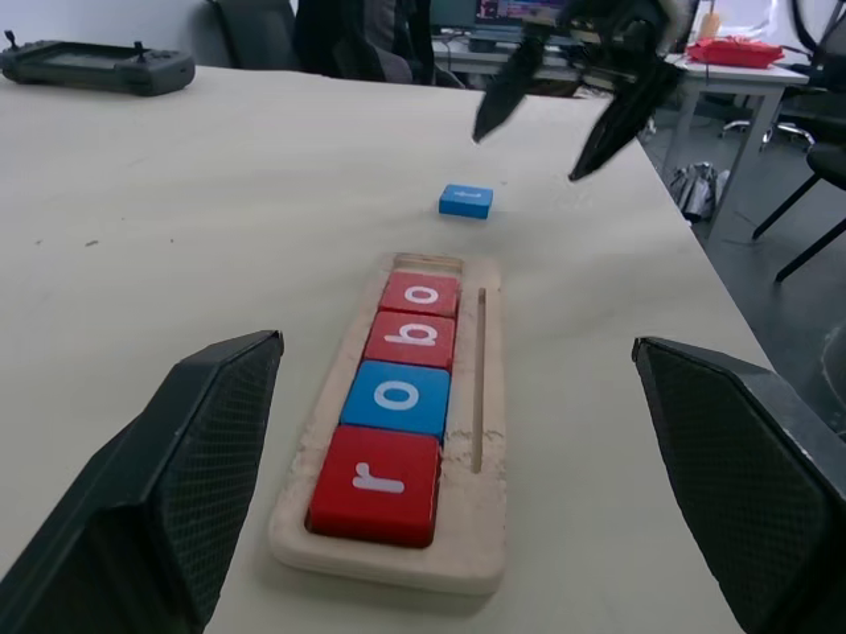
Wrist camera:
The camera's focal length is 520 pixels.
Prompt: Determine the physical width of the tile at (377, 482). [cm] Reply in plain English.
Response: In reality, the tile at (377, 482) is 3.0 cm wide.

